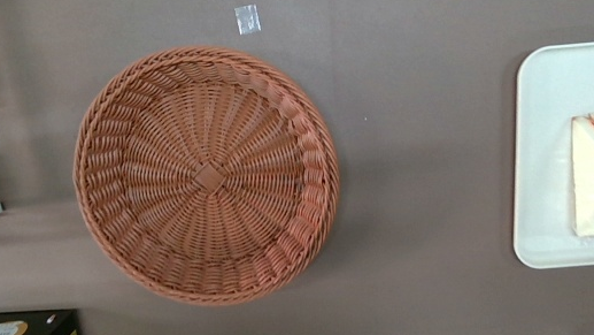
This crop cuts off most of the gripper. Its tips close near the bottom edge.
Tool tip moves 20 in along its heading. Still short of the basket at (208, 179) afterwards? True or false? False.
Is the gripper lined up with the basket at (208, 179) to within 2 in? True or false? False.
